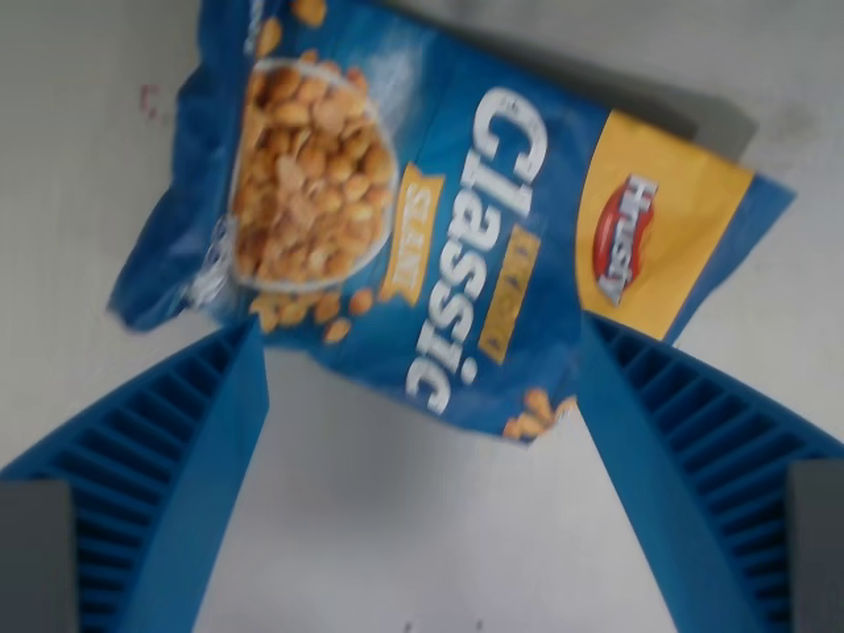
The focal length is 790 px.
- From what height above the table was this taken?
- 12 inches.
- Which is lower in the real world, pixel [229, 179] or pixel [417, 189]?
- Pixel [417, 189].
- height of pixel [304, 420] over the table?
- 0 inches.
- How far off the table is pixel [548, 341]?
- 1 inch.
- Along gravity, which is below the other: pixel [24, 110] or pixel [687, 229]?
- Pixel [24, 110].
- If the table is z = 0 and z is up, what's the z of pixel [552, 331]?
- 1 inch.
